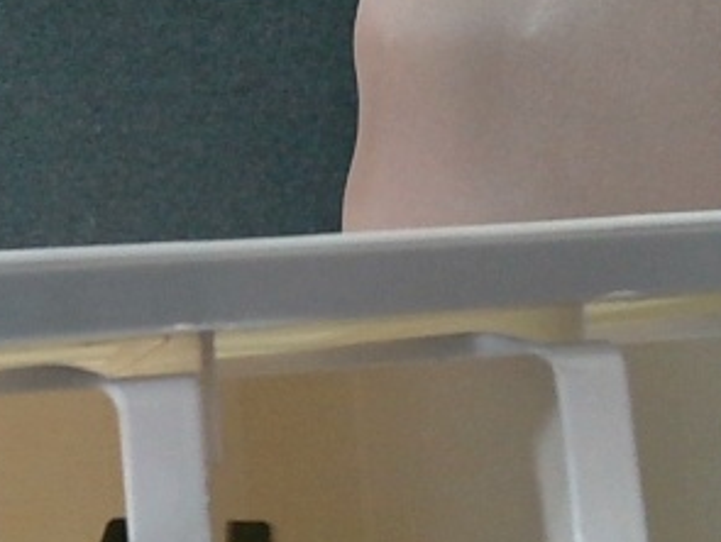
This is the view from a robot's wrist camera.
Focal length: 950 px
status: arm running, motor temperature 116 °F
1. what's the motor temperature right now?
the motor temperature is 116 °F.
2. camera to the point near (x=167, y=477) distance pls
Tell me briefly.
The camera depth at the point near (x=167, y=477) is 14.1 centimeters.
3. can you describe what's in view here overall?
it's a blurry close-up of a pale grey or white bar running across the frame, with two uprights going down from it. above the bar there's a dark area on the left and a smooth pinkish-beige surface on the right. below it the background is tan, with a couple of small black bits at the bottom edge.
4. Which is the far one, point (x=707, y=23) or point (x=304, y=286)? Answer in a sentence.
Of point (x=707, y=23) and point (x=304, y=286), the more distant from the viewpoint is point (x=707, y=23).
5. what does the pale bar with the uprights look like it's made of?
it looks like smooth plastic, or maybe painted metal.
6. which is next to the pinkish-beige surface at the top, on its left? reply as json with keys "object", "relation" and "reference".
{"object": "dark area", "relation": "left of", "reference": "pinkish-beige surface"}
